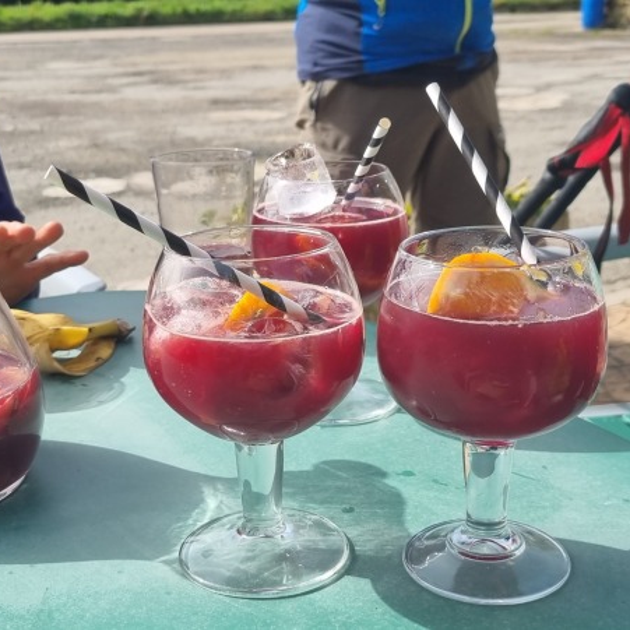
- Who's farther from the camera here, the black and white striped straw seen at (182, 245) or the banana peel?
- The banana peel.
- What's the grasp width for the wine glass seen at (492, 387)?
- 0.103 metres.
- What's the depth of the orange slice seen at (482, 288) in this frame?
- 0.783 metres.
- I'm curious how long the wine glass seen at (492, 387) is.
- 0.184 metres.
